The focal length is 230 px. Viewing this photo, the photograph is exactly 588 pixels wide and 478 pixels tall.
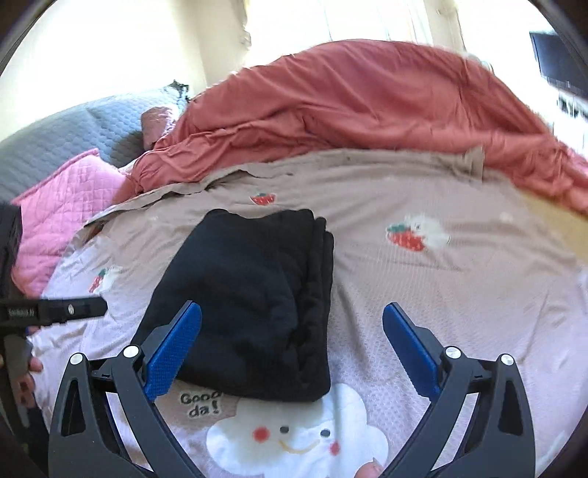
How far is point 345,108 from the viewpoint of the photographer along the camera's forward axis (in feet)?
1.810

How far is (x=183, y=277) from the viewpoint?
0.219 m

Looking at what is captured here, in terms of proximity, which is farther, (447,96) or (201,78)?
(201,78)

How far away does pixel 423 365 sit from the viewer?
65 mm

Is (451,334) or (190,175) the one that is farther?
(190,175)

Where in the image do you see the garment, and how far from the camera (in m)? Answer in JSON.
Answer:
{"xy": [250, 294], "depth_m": 0.206}

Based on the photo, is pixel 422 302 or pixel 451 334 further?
pixel 422 302

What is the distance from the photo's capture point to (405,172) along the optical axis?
454 millimetres

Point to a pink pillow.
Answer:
[63, 206]

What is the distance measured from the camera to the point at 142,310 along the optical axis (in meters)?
0.260

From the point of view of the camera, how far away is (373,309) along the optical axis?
213 mm

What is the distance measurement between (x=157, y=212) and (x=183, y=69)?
220.8cm

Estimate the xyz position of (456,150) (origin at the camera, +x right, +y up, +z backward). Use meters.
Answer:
(0.420, 0.232, -0.430)

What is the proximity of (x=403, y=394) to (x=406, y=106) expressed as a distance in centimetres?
69.8

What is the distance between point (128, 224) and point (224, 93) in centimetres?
48.4

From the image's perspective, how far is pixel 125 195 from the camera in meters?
0.692

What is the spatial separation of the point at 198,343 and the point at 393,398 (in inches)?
6.76

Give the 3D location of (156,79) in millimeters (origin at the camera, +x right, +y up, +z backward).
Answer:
(-1150, 1376, -1280)

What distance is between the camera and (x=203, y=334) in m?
0.181

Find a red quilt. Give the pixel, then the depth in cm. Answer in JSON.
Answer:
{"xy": [349, 99], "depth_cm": 54.0}
